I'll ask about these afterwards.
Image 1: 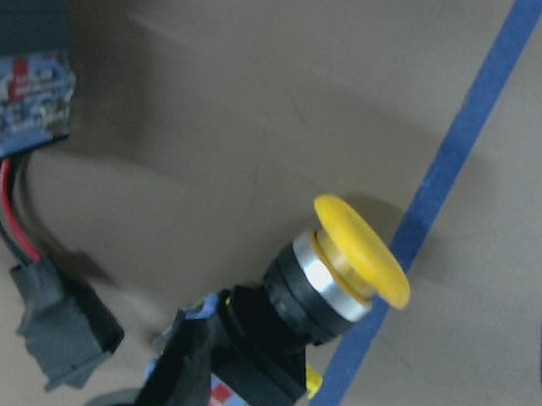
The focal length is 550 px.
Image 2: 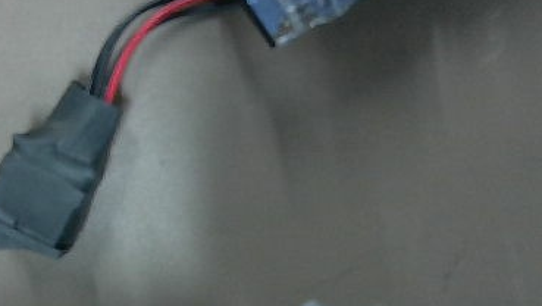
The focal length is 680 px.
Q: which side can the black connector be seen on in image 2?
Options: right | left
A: left
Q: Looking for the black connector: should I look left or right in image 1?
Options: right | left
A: left
